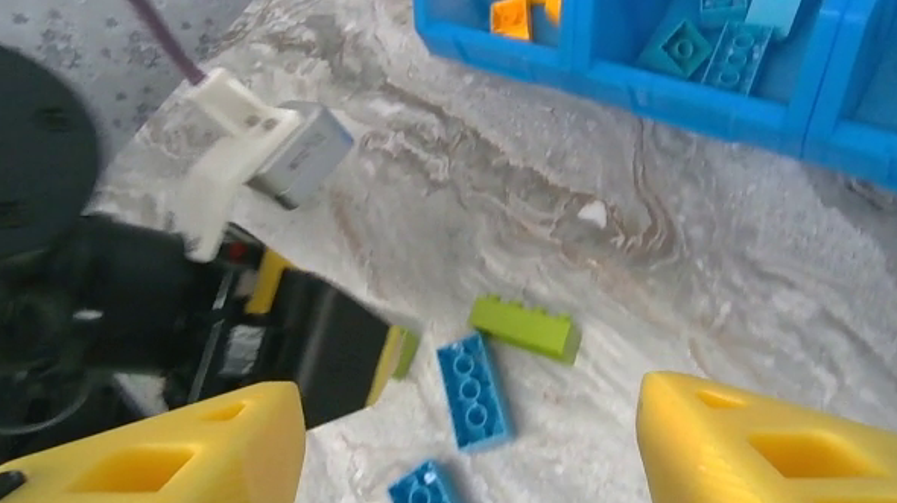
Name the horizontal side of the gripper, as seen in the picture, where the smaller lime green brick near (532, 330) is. right
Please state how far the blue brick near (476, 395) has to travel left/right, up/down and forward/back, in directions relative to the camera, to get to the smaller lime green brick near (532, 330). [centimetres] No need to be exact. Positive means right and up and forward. (+3, +4, -1)
